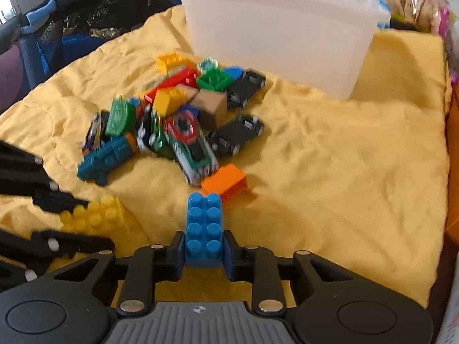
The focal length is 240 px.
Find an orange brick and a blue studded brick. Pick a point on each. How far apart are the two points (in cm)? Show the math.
Orange brick: at (226, 183), depth ~ 17.6 cm
Blue studded brick: at (204, 222), depth ~ 13.4 cm
Offset across the image ~ 2.8 cm
Depth offset = 17.6 - 13.4 = 4.2 cm
Straight-line distance = sqrt(offset across the image**2 + depth offset**2) = sqrt(2.8**2 + 4.2**2) = 5.0 cm
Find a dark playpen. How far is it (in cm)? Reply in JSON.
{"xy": [48, 33], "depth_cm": 38.6}
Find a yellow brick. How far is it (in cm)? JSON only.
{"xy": [95, 214], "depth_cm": 14.0}
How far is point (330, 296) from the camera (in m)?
0.054
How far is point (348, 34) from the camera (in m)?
0.174
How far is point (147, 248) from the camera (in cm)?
9.6
